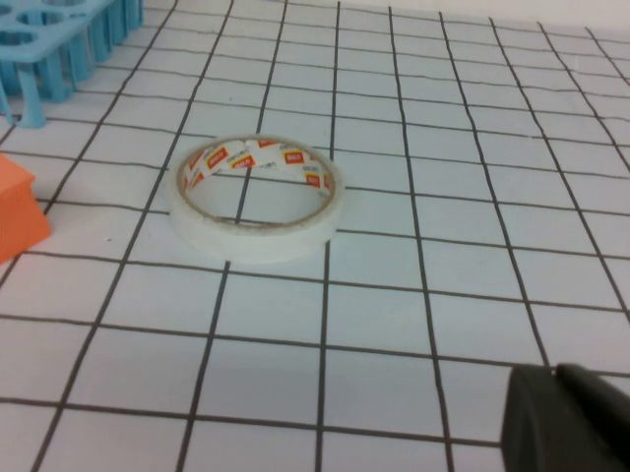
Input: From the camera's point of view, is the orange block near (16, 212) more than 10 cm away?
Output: Yes
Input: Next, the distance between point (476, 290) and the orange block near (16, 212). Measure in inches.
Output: Around 8.6 in
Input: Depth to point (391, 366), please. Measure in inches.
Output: Around 10.0 in
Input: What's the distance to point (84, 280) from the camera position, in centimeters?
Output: Around 27.4 cm
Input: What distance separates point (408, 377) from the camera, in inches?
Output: Around 9.8 in
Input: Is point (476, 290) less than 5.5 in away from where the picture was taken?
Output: No
